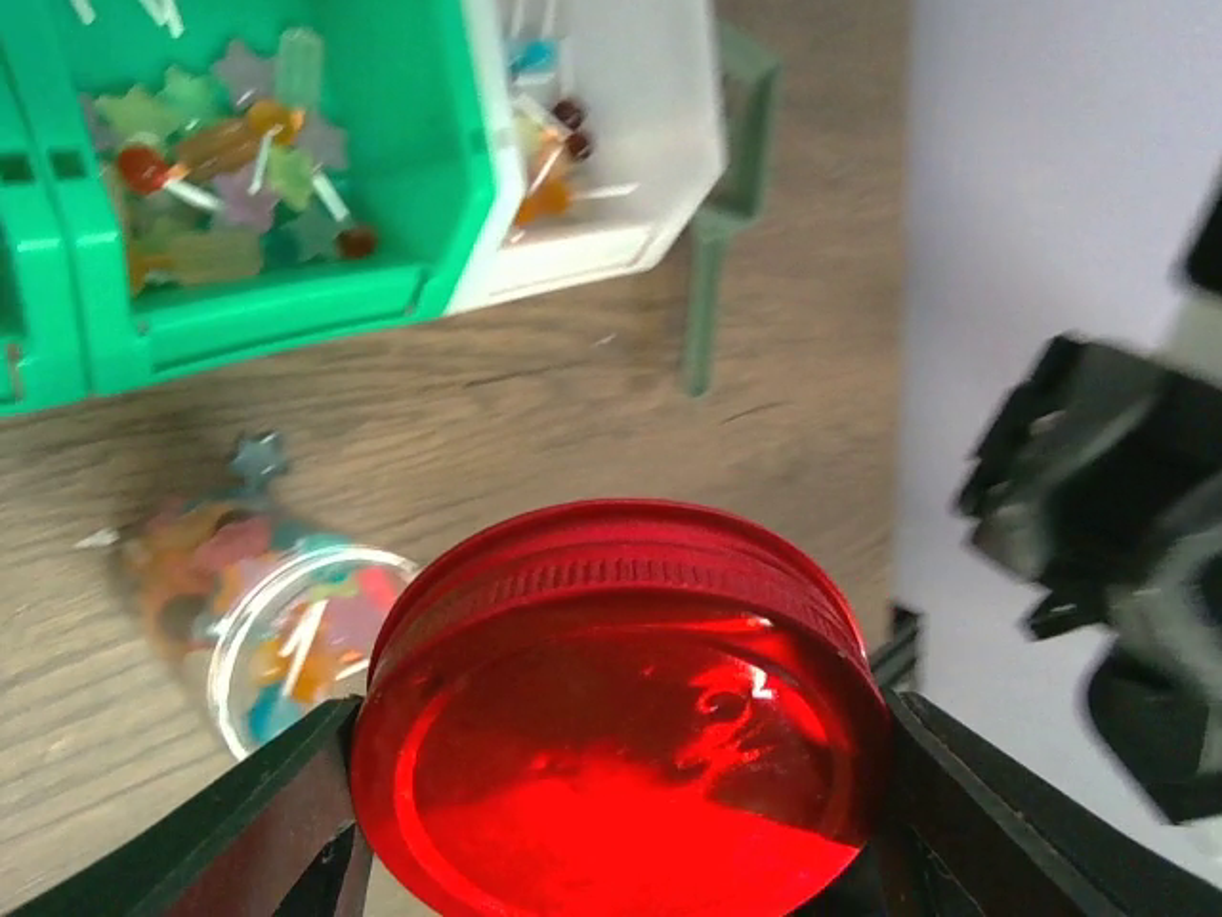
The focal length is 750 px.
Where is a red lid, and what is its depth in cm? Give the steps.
Pixel: (625, 715)
Edge pixels: (363, 708), (884, 708)
Apparent size = 884 − 363 = 521 px
Real size ≈ 5.4 cm
Distance = focal length × real size ÷ apparent size = 750 × 5.4 ÷ 521 = 7.8 cm
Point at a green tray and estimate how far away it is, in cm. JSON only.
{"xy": [401, 90], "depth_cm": 24.8}
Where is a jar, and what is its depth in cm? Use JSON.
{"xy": [264, 606], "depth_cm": 19.9}
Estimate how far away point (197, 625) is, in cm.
19.8
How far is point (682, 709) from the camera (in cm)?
7.5
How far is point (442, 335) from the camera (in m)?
0.328
